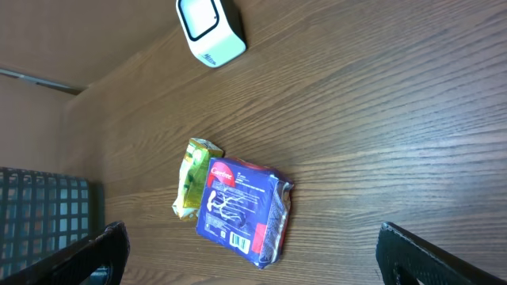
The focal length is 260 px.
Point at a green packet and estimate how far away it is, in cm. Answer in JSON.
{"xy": [203, 150], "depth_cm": 42.3}
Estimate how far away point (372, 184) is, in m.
0.308
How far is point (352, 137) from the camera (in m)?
0.330
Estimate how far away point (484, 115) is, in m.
0.257
